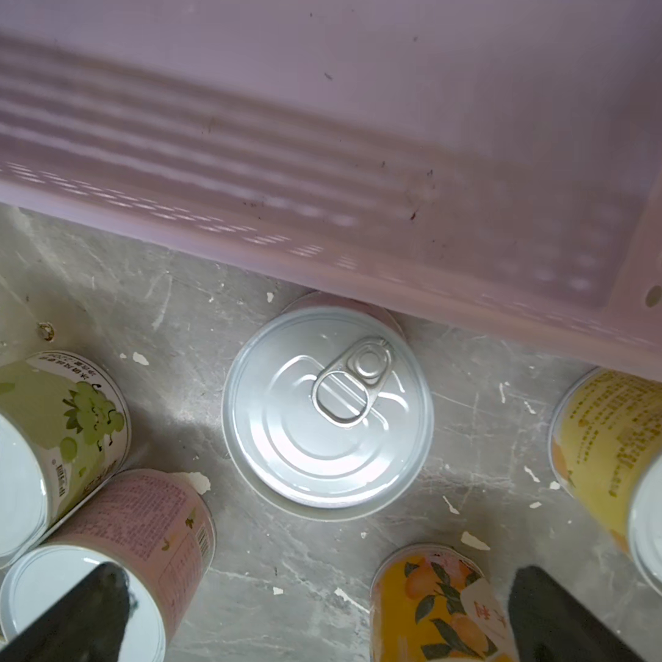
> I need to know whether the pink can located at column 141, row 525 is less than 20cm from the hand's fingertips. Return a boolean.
true
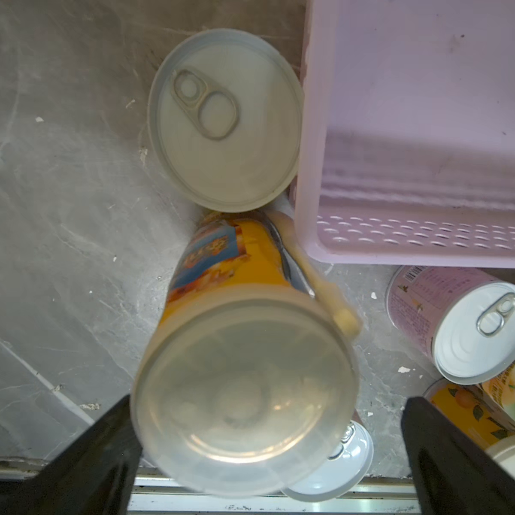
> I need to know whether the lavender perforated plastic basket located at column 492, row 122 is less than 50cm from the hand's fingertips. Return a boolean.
true
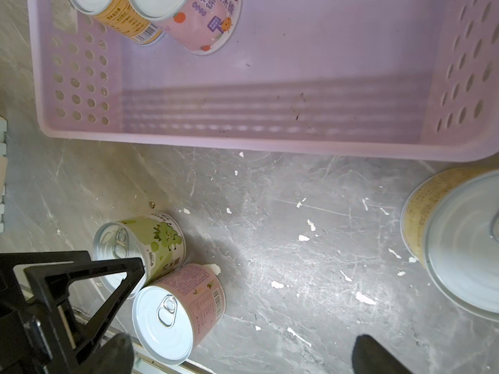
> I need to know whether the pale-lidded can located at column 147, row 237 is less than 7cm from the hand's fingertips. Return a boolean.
false
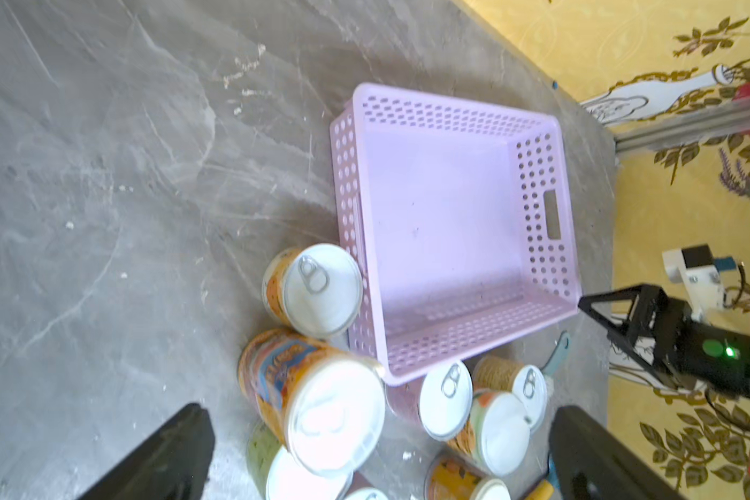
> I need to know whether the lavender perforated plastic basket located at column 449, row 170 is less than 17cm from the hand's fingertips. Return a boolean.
false
